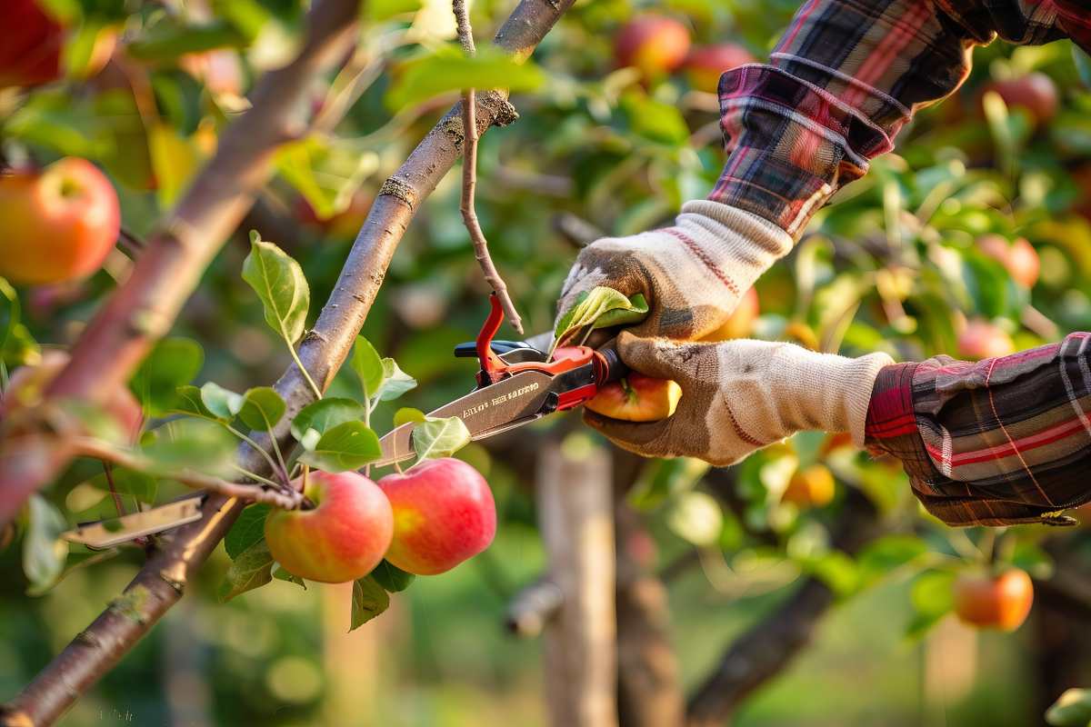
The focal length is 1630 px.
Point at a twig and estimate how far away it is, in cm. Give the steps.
Location: (185, 474)
Opposite edges: (72, 443), (296, 504)
Span in pixels = √((296 − 72)² + (504 − 443)²) = 232 px
True span ≈ 12.0 cm
Distance = focal length × true span / span in pixels = 1630 × 12.0 / 232 = 84.3 cm
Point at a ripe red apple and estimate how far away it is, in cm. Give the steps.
Location: (333, 529)
Opposite edges: (273, 557), (388, 502)
Span in pixels = √((388 − 273)² + (557 − 502)²) = 127 px
True span ≈ 7.4 cm
Distance = focal length × true span / span in pixels = 1630 × 7.4 / 127 = 95.0 cm
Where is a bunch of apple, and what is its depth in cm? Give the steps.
Location: (385, 522)
Opposite edges: (265, 540), (495, 504)
Span in pixels = √((495 − 265)² + (540 − 504)²) = 233 px
True span ≈ 13.9 cm
Distance = focal length × true span / span in pixels = 1630 × 13.9 / 233 = 97.2 cm
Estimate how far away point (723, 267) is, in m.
1.245
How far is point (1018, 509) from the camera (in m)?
1.158
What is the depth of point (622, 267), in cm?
120.8
